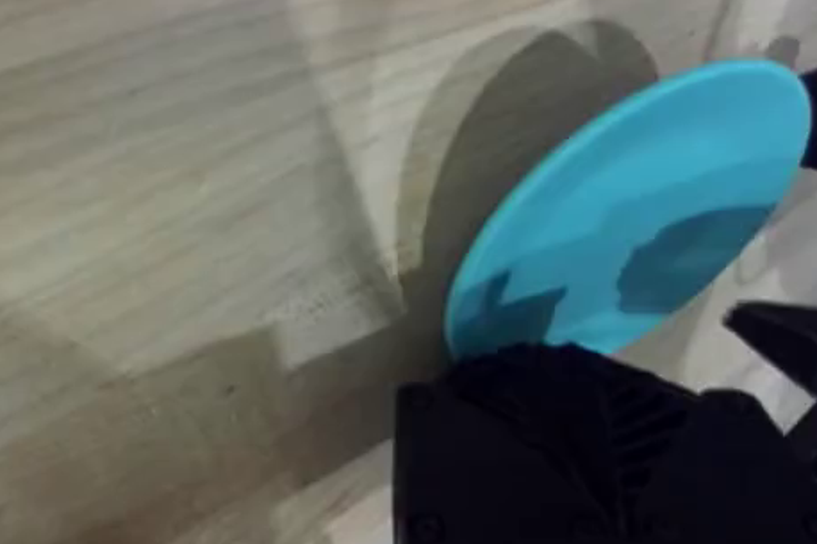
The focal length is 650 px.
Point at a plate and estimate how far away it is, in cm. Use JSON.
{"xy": [634, 214], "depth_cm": 19.0}
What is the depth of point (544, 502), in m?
0.13
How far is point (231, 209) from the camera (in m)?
0.13
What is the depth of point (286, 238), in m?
0.14
